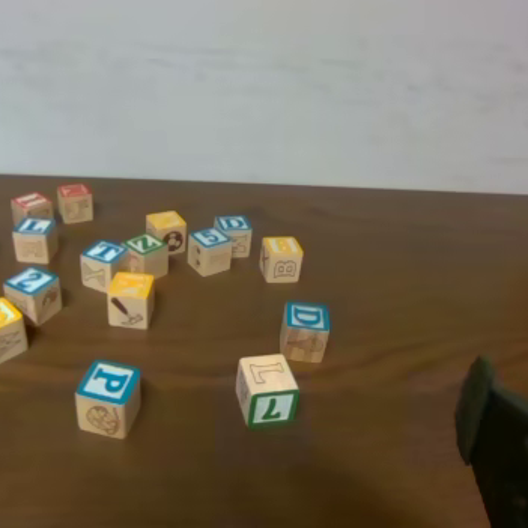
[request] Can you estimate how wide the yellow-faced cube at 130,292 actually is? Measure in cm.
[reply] The yellow-faced cube at 130,292 is approximately 3.3 centimeters in width.
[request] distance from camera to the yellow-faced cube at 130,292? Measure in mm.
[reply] The yellow-faced cube at 130,292 lies at roughly 358 millimeters from the camera.
